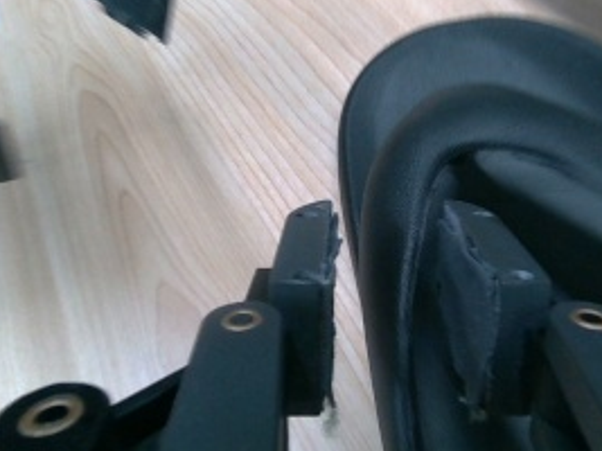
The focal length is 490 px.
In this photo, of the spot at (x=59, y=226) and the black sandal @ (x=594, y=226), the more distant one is the spot at (x=59, y=226).
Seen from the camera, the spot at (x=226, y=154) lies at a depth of 22.9 cm.
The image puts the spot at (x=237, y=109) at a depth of 24.0 cm.
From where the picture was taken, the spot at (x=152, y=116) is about 26.2 cm away.
